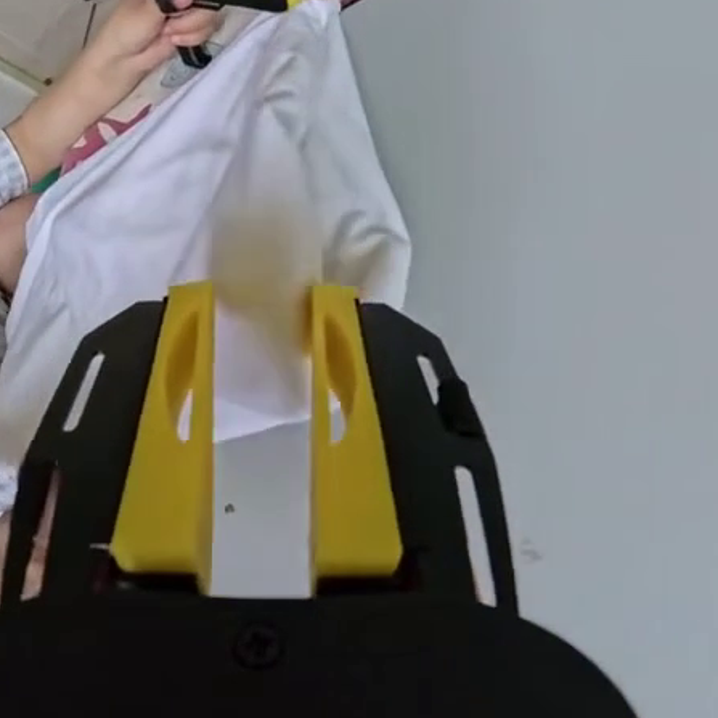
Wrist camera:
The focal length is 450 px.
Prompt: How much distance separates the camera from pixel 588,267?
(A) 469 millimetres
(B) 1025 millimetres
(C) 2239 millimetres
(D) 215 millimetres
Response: (D)

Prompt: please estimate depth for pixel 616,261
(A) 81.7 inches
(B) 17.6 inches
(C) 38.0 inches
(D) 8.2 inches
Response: (D)

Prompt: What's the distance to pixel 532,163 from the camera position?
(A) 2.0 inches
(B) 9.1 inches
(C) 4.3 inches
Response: (B)

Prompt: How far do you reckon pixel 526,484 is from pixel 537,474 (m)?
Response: 0.007 metres

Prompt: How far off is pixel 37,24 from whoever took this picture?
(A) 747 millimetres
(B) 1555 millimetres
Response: (B)

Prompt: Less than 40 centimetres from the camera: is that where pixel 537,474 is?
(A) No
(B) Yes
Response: (B)

